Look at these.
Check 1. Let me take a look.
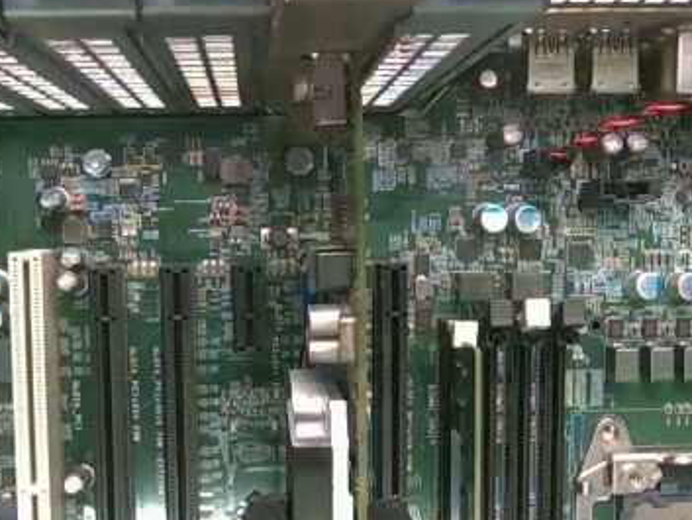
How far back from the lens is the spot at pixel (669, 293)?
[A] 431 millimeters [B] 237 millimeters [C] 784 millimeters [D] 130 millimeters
B
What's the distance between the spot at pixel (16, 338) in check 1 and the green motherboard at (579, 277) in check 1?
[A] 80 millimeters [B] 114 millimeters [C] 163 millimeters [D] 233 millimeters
C
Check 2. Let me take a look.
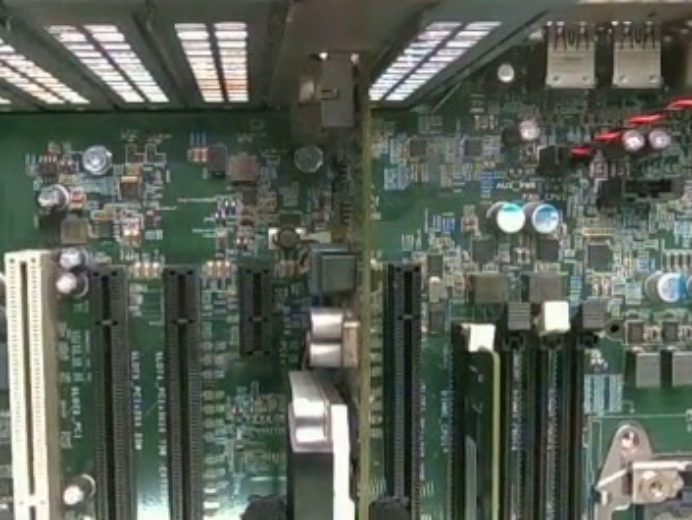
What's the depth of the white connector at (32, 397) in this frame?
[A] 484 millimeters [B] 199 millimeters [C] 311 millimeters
B
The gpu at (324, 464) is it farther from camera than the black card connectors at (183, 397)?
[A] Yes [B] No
B
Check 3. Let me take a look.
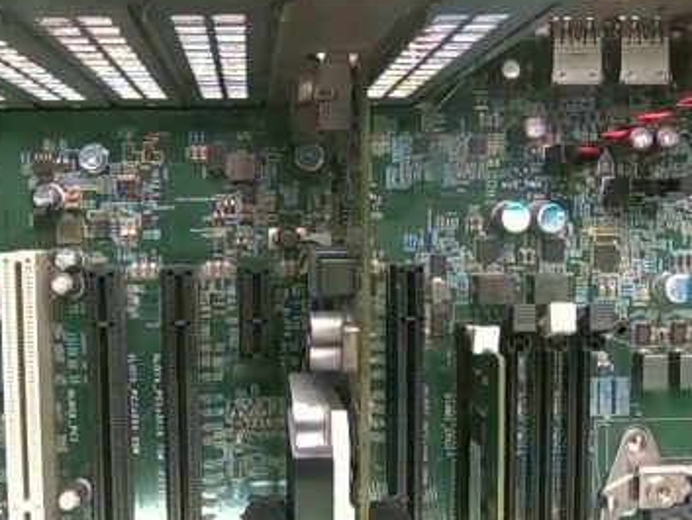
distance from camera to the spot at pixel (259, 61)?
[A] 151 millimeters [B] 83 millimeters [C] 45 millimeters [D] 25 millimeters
A
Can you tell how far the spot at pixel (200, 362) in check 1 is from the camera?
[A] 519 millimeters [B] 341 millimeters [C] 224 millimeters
C
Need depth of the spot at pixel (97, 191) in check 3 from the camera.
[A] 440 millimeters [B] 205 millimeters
B
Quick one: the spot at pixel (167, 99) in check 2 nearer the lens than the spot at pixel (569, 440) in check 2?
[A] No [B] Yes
B
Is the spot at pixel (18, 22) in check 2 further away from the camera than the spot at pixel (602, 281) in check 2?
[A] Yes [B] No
B
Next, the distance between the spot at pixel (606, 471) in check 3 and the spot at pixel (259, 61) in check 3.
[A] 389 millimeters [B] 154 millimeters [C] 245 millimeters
B
